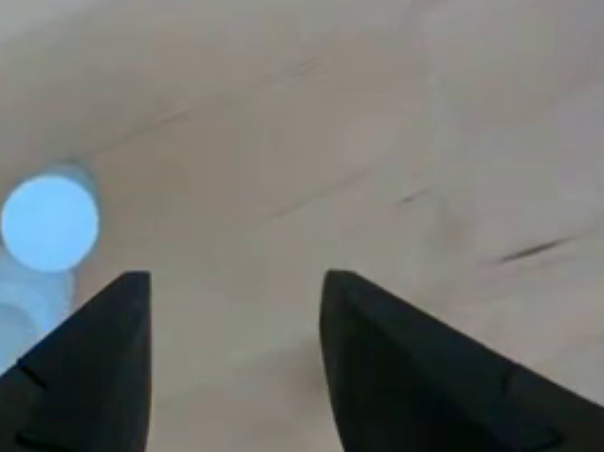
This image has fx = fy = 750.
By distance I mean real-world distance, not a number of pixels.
Next, the distance between point [575, 134] and point [589, 235].
Answer:
About 39 millimetres.
Any idea how far point [540, 320] is from point [265, 125]?
Answer:
About 130 millimetres.
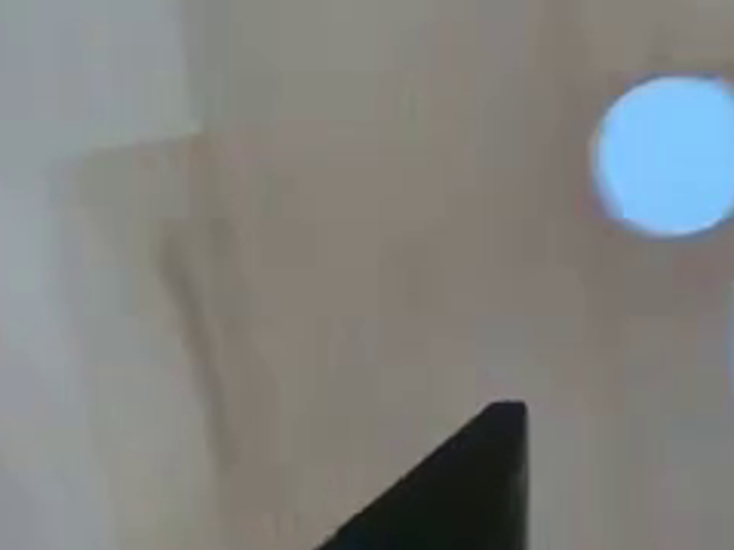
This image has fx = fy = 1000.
Next, the distance between point [164, 109] and point [440, 477].
Answer:
About 189 millimetres.
Any idea how far point [96, 345] is from point [320, 293]?
Answer:
About 63 millimetres.
